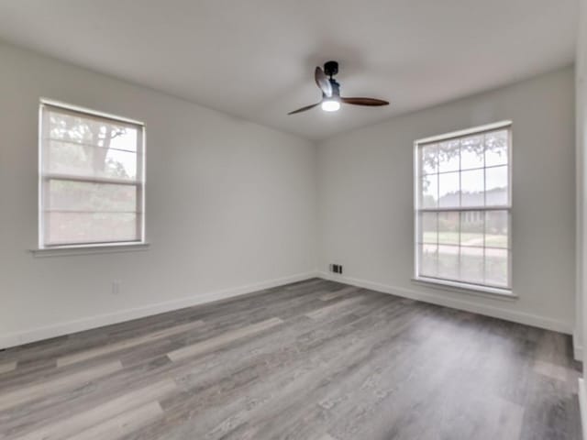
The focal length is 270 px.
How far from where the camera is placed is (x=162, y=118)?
3.33 meters

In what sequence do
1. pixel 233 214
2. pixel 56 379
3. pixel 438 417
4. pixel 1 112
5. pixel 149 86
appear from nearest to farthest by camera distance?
pixel 438 417 → pixel 56 379 → pixel 1 112 → pixel 149 86 → pixel 233 214

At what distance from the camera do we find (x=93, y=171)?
2.89m

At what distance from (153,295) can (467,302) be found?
3888mm

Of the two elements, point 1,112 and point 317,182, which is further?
point 317,182

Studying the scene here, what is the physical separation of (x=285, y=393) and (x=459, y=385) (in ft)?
4.04

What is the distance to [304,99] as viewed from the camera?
136 inches

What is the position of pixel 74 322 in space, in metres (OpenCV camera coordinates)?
(-2.23, 1.04, 2.75)

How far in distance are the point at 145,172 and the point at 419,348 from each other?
3455 mm

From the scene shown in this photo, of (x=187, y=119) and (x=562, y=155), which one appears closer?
(x=562, y=155)

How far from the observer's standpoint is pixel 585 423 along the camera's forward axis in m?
1.45

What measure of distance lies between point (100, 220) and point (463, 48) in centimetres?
398

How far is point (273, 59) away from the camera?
2582mm

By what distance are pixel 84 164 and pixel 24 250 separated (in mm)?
981

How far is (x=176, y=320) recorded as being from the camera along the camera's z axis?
10.1ft

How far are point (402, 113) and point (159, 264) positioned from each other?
3.88 m

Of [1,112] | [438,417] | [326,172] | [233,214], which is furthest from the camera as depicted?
[326,172]

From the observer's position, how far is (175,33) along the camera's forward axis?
224 centimetres

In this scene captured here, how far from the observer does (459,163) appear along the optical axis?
3531mm

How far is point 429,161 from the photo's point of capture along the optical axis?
3.83 m

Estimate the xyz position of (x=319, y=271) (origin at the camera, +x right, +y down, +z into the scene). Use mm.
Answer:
(512, 1014, 5270)

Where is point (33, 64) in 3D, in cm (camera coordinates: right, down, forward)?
(-244, -146, 252)

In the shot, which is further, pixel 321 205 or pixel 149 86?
pixel 321 205
